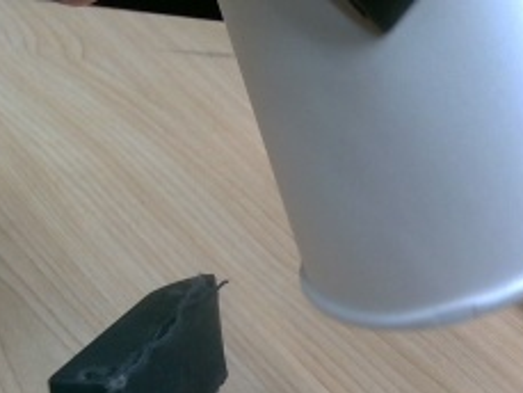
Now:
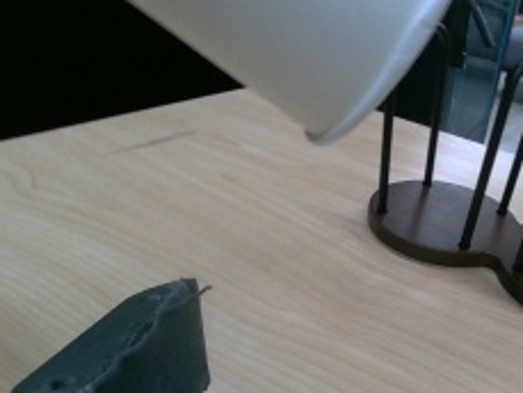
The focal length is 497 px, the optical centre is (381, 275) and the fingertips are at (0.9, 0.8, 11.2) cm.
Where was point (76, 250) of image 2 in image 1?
[117, 134]
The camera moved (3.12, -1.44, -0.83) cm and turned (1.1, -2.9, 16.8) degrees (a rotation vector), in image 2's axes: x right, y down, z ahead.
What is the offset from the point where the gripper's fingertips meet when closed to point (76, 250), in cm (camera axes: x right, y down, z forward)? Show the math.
In image 1: (117, 134)
Lens distortion: small
Corrected for the turn = (117, 134) rotated by (-1.1, 2.9, -16.8) degrees = (122, 224)
Shift in x = 122 − 76 = 46 px
Pixels from centre = 122 − 381 = -259 px
Depth = (focal length × move right − pixels from centre × move ahead) / shift = (497 × 3.12 − (-259) × (-0.83)) / 46 = (1550.64 − 214.97) / 46 = 1335.67 / 46 = 29.0 cm
Right of the camera = (x − centre x) × depth / focal length = (76 − 381) × 29.0 / 497 = -17.8 cm
Down from the camera = (y − centre y) × depth / focal length = (250 − 275) × 29.0 / 497 = -1.5 cm
Offset = (right, down, depth) − fingertips = (-17.8, -1.5, 29.0) − (0.9, 0.8, 11.2) = (-18.7, -2.3, 17.8) cm
Would the fingertips close on that exact spot? no
